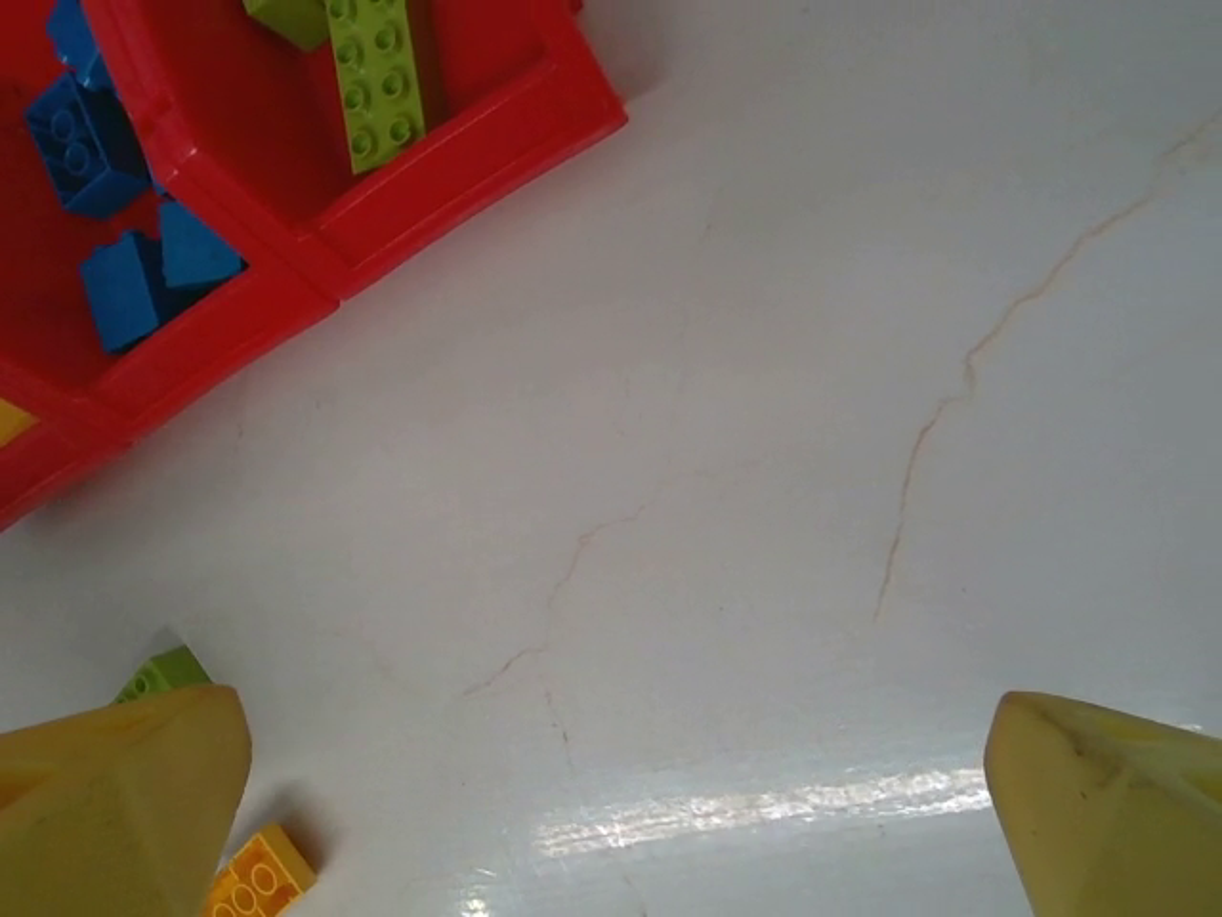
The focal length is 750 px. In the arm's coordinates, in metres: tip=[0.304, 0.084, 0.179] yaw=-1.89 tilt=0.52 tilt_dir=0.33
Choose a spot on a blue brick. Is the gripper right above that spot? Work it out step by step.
Blue brick: at (134, 300)
Going straight down, the gripper lands at: (777, 533)
Offset right in the picture ≈ -0.241 m
Offset up in the picture ≈ 0.083 m
Picture right, in the arm's axes = (cos(yaw), sin(yaw)) = (cos(-1.89), sin(-1.89)) = (-0.314, -0.949)
Picture up, in the arm's axes = (-sin(yaw), cos(yaw)) = (0.949, -0.314)
Move = offset right × picture right + offset up × picture up = -0.241 × (-0.314, -0.949) + 0.083 × (0.949, -0.314) = (0.154, 0.203) m
Target = tip + move = (0.304, 0.084) + (0.154, 0.203) = (0.458, 0.287) m
Length of the move = √(0.154² + 0.203²) = 0.255 m
Lined up (within 0.02 m)? 0.255 ≥ 0.02, so no
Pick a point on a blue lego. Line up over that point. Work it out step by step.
Blue lego: at (83, 132)
Going straight down, the gripper lands at: (777, 533)
Offset right in the picture ≈ -0.280 m
Offset up in the picture ≈ 0.156 m
Picture right, in the arm's axes = (cos(yaw), sin(yaw)) = (cos(-1.89), sin(-1.89)) = (-0.314, -0.949)
Picture up, in the arm's axes = (-sin(yaw), cos(yaw)) = (0.949, -0.314)
Move = offset right × picture right + offset up × picture up = -0.280 × (-0.314, -0.949) + 0.156 × (0.949, -0.314) = (0.236, 0.217) m
Target = tip + move = (0.304, 0.084) + (0.236, 0.217) = (0.540, 0.301) m
Length of the move = √(0.236² + 0.217²) = 0.321 m
Lined up to begin with (within 0.02 m)? 0.321 ≥ 0.02, so no
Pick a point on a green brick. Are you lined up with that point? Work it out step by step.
Green brick: at (172, 669)
Going straight down, the gripper lands at: (777, 533)
Offset right in the picture ≈ -0.260 m
Offset up in the picture ≈ -0.073 m
Picture right, in the arm's axes = (cos(yaw), sin(yaw)) = (cos(-1.89), sin(-1.89)) = (-0.314, -0.949)
Picture up, in the arm's axes = (-sin(yaw), cos(yaw)) = (0.949, -0.314)
Move = offset right × picture right + offset up × picture up = -0.260 × (-0.314, -0.949) + (-0.073) × (0.949, -0.314) = (0.012, 0.270) m
Target = tip + move = (0.304, 0.084) + (0.012, 0.270) = (0.316, 0.354) m
Length of the move = √(0.012² + 0.270²) = 0.270 m
Lined up (within 0.02 m)? 0.270 ≥ 0.02, so no
